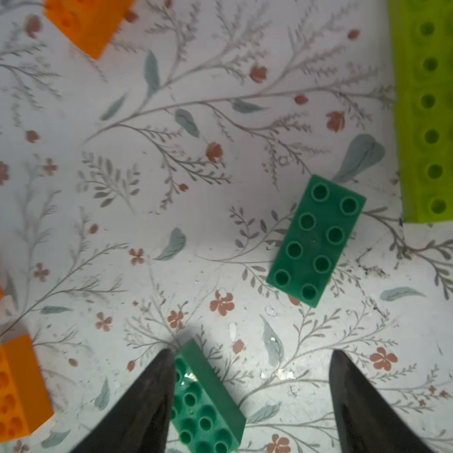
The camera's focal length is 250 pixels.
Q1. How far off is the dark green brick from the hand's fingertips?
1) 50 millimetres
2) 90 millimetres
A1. 2

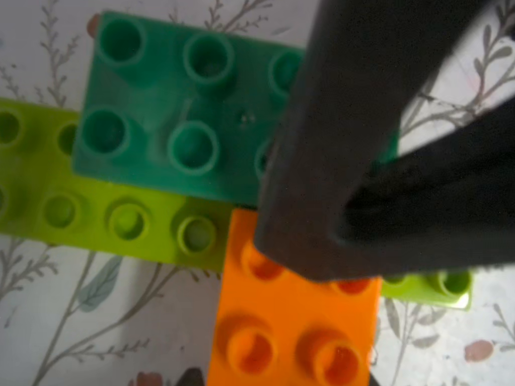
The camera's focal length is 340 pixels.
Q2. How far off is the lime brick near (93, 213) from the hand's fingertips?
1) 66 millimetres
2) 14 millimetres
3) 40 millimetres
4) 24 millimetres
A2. 1

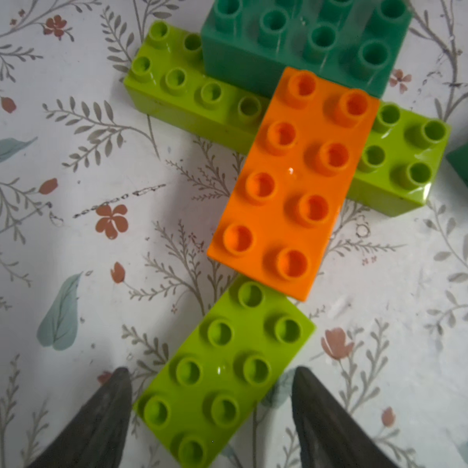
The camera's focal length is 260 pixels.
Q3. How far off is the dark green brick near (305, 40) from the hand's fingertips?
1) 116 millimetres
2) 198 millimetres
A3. 1

